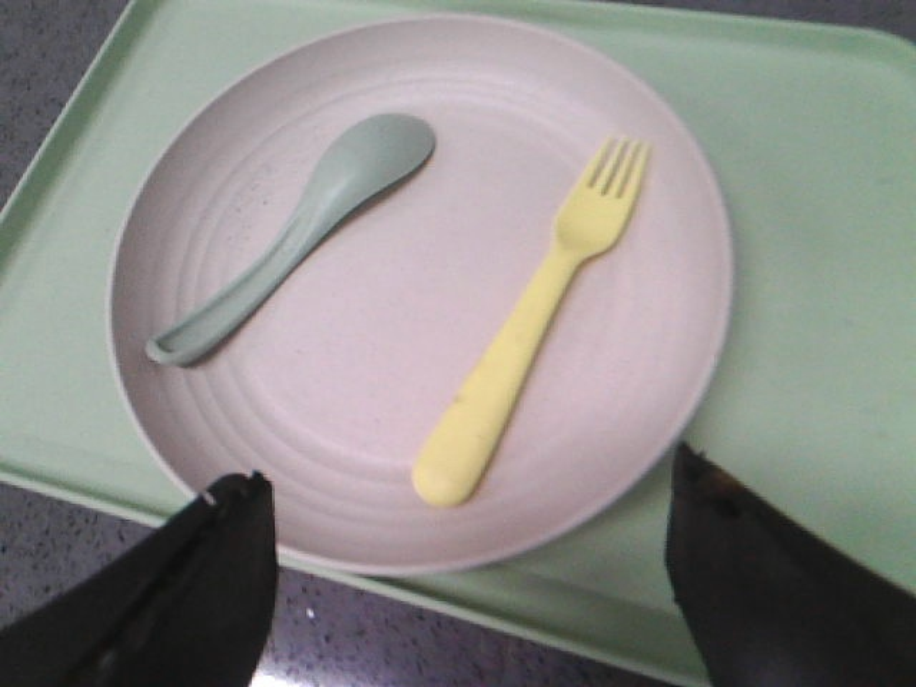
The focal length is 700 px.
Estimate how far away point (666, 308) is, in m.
0.26
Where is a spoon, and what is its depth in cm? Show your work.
Location: (377, 153)
Edge pixels: (148, 356), (417, 117)
Size in pixels = √((417 − 148)² + (356 − 117)²) = 360 px
Real size ≈ 14.5 cm
Depth = focal length × real size ÷ size in pixels = 700 × 14.5 ÷ 360 = 28.2 cm
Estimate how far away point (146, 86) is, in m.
0.34
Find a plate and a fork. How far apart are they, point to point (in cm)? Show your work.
Plate: at (325, 394), depth ≈ 26.4 cm
Fork: at (593, 218), depth ≈ 27.6 cm
Offset across the image ≈ 12.3 cm
Depth offset = 27.6 − 26.4 = 1.2 cm
Distance = √(offset across the image² + depth offset²) = √(12.3² + 1.2²) = 12.4 cm
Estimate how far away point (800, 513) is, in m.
0.23
